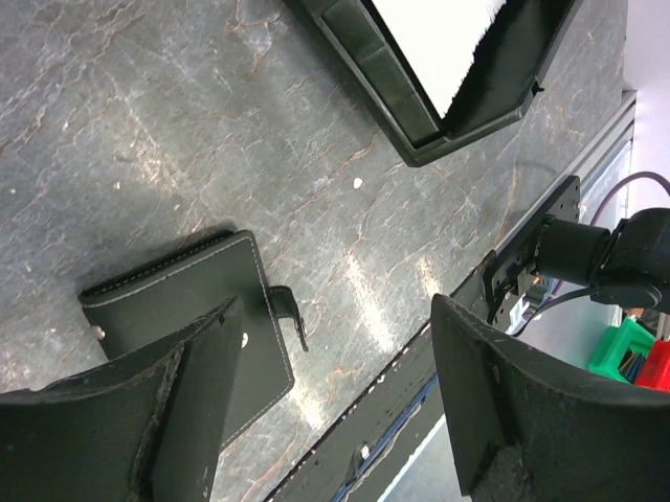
depth of the card holder seen at <184, 314>
A: 9.2 centimetres
B: 2.3 centimetres
C: 4.6 centimetres
D: 18.5 centimetres
D

Less than 30 centimetres from the camera: is that where the black tray seen at <361, 59> is?
A: Yes
B: No
A

What's the range from the camera to pixel <366, 63>?
A: 19.3 centimetres
B: 13.2 centimetres
C: 28.1 centimetres
A

How far are the card holder seen at <184, 314> and the black tray seen at <361, 59> from each other?
A: 8.3 centimetres
B: 14.4 centimetres
C: 24.9 centimetres
D: 43.3 centimetres
B

Given pixel <597, 189> and pixel <203, 352>, return the one closer to the camera.
A: pixel <203, 352>
B: pixel <597, 189>
A

